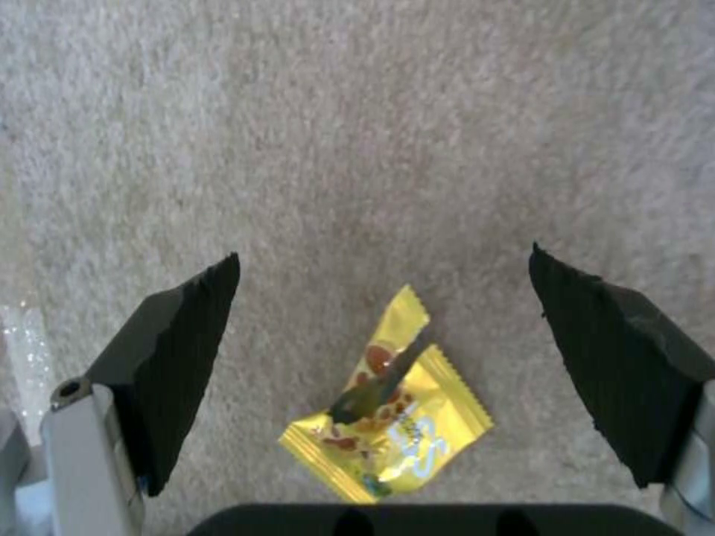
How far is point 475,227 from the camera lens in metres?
0.139

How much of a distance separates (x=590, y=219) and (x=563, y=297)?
0.038 m

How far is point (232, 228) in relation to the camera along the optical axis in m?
0.171

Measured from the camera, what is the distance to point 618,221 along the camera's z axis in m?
0.125

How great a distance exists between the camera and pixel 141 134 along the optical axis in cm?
17.3

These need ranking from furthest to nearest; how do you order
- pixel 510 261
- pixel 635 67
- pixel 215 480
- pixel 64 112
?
pixel 215 480 > pixel 64 112 > pixel 510 261 > pixel 635 67

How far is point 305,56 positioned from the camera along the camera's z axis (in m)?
0.141

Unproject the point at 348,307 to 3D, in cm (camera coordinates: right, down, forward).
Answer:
(-0.6, 1.4, 16.3)

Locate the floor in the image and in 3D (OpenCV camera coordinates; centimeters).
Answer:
(357, 134), at (-0.2, -3.9, 14.3)

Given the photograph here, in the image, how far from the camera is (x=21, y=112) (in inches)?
7.57

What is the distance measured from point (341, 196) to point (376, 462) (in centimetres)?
8.5

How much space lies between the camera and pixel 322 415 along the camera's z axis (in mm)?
156

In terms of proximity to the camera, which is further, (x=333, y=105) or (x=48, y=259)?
(x=48, y=259)

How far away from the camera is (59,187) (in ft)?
0.646

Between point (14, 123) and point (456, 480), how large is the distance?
0.271 meters

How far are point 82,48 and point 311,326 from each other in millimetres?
148

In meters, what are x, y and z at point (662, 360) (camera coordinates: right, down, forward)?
(0.060, 0.014, 0.072)

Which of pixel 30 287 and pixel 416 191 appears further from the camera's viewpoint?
pixel 30 287
